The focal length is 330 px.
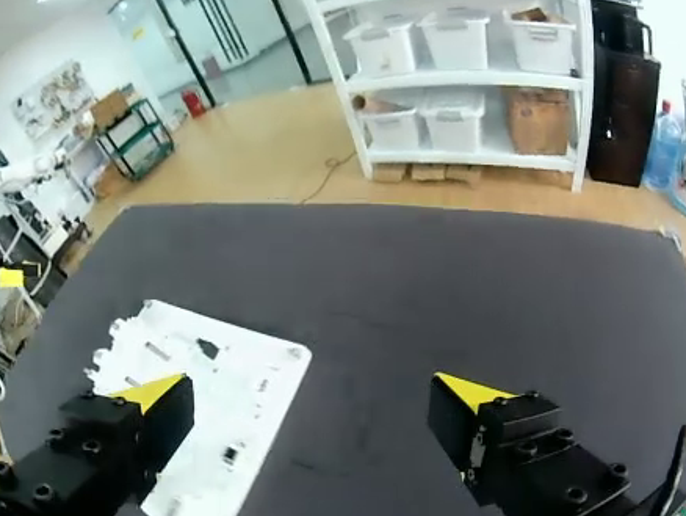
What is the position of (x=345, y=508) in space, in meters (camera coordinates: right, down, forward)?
(0.005, 0.213, 0.224)

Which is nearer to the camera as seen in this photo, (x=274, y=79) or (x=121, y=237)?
(x=121, y=237)

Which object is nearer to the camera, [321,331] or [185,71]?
[321,331]

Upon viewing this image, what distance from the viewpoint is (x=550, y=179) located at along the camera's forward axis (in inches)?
51.87

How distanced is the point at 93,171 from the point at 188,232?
3.68 metres

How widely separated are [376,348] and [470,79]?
3.995 ft

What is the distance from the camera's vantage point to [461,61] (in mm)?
1091

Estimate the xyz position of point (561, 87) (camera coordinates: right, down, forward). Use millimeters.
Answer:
(863, -667, 960)

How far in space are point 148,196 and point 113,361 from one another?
8.613 feet

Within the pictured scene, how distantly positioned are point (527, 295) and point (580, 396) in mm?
122

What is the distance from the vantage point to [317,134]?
2.19 metres

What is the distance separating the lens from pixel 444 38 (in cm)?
104.1

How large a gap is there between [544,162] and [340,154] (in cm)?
115.8

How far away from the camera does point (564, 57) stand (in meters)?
0.86

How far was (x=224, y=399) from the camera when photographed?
318 millimetres

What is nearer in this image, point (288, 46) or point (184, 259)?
point (184, 259)

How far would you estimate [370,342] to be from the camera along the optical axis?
13.02 inches

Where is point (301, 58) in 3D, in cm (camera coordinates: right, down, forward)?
(-37.8, -194.0, 279.4)

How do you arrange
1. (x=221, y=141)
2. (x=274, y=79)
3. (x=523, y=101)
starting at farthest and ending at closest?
(x=274, y=79), (x=221, y=141), (x=523, y=101)

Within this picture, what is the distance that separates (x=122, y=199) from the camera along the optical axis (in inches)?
106.40

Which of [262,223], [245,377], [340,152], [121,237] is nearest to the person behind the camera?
[245,377]

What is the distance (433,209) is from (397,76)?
1062 mm

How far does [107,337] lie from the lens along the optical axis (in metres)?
0.45
